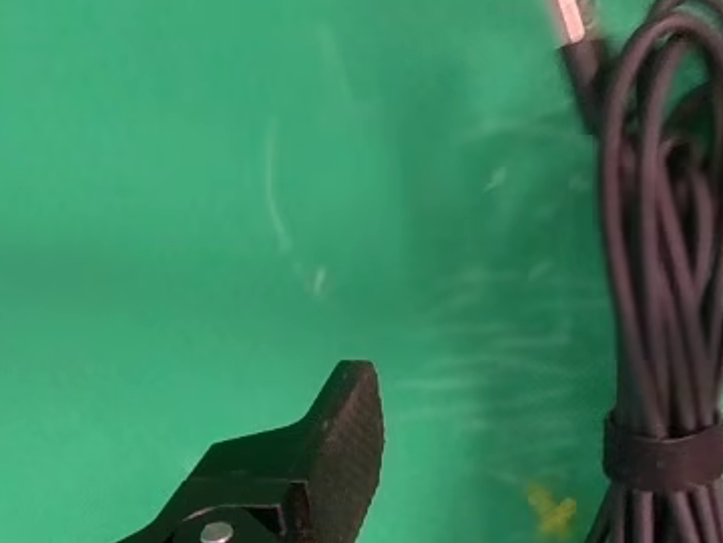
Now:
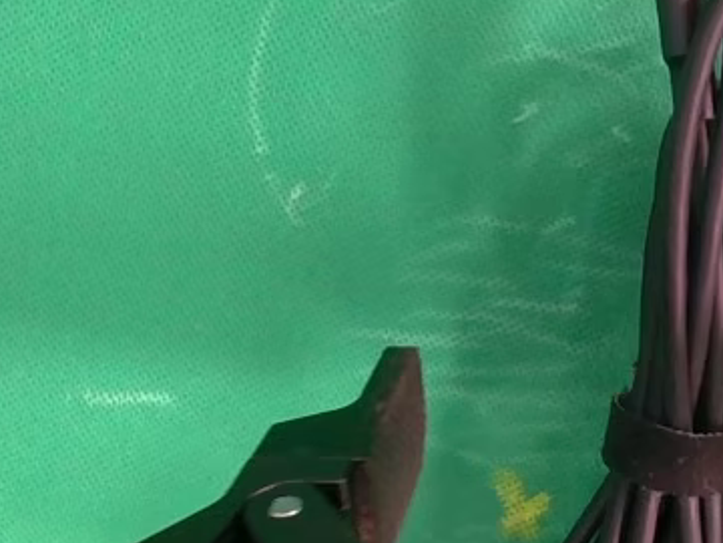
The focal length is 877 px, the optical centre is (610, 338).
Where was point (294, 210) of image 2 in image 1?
[320, 290]
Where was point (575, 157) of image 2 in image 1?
[545, 209]
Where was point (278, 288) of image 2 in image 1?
[318, 358]
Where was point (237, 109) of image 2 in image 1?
[259, 215]
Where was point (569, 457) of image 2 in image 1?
[584, 466]
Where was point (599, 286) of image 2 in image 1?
[585, 316]
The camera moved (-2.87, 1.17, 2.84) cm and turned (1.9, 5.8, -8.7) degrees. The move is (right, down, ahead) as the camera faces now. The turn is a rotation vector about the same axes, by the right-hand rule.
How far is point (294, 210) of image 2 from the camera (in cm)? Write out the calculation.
Match in image 1: (320, 290)
Lens distortion: small
With the camera's turn undone = (320, 290) rotated by (-1.9, -5.8, 8.7) degrees = (228, 266)
Parallax in x = 228 - 294 = -66 px
Pixels from centre = 228 - 610 = -382 px
Depth = (focal length * move right - pixels from centre * move ahead) / parallax = (877 * (-2.87) - (-382) * 2.84) / (-66) = (-2516.99 - (-1084.88)) / (-66) = -1432.11 / (-66) = 21.7 cm
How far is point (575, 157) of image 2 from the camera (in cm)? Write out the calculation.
Match in image 1: (545, 209)
Lens distortion: small
With the camera's turn undone = (545, 209) rotated by (-1.9, -5.8, 8.7) degrees = (474, 222)
Parallax in x = 474 - 575 = -101 px
Pixels from centre = 474 - 610 = -136 px
Depth = (focal length * move right - pixels from centre * move ahead) / parallax = (877 * (-2.87) - (-136) * 2.84) / (-101) = (-2516.99 - (-386.24)) / (-101) = -2130.75 / (-101) = 21.1 cm
